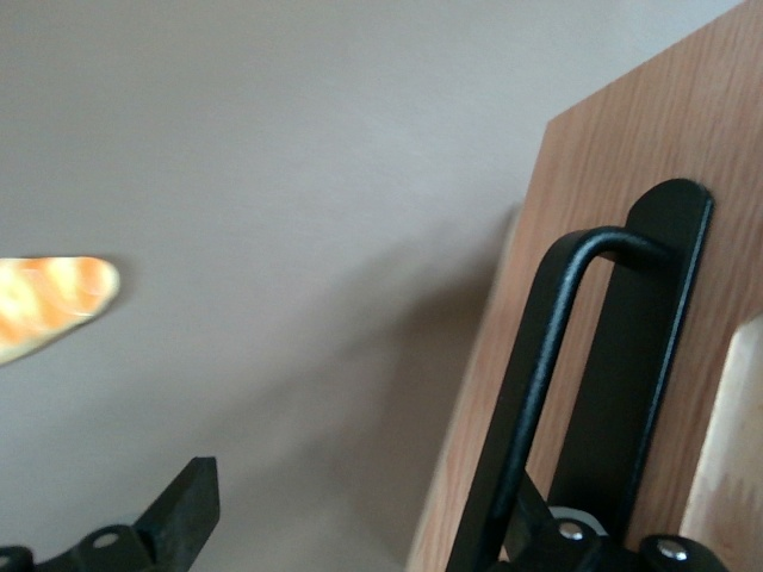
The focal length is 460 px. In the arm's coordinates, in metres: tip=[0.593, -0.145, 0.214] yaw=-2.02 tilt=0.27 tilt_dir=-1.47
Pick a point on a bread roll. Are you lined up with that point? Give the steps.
Bread roll: at (54, 303)
Spot straight below the gripper: (308, 353)
Offset right in the picture ≈ -0.166 m
Offset up in the picture ≈ 0.045 m
Picture right, in the arm's axes = (cos(yaw), sin(yaw)) = (cos(-2.02), sin(-2.02)) = (-0.434, -0.901)
Picture up, in the arm's axes = (-sin(yaw), cos(yaw)) = (0.901, -0.434)
Move = offset right * picture right + offset up * picture up = -0.166 * (-0.434, -0.901) + 0.045 * (0.901, -0.434) = (0.113, 0.130) m
New position = tip + move = (0.593, -0.145) + (0.113, 0.130) = (0.706, -0.015) m
Length of the move = sqrt(0.113^2 + 0.130^2) = 0.172 m
Lined up (within 0.02 m)? 0.172 >= 0.02, so no
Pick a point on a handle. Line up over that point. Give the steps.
Handle: at (531, 381)
Spot straight below the gripper: (308, 353)
Offset right in the picture ≈ 0.040 m
Offset up in the picture ≈ 0.030 m (as if seen from straight overhead; perspective puts the point's pixel below the landing spot)
Picture right, in the arm's axes = (cos(yaw), sin(yaw)) = (cos(-2.02), sin(-2.02)) = (-0.434, -0.901)
Picture up, in the arm's axes = (-sin(yaw), cos(yaw)) = (0.901, -0.434)
Move = offset right * picture right + offset up * picture up = 0.040 * (-0.434, -0.901) + 0.030 * (0.901, -0.434) = (0.010, -0.049) m
New position = tip + move = (0.593, -0.145) + (0.010, -0.049) = (0.603, -0.194) m
Length of the move = sqrt(0.010^2 + (-0.049)^2) = 0.050 m
Lined up to begin with (within 0.02 m)? 0.050 >= 0.02, so no
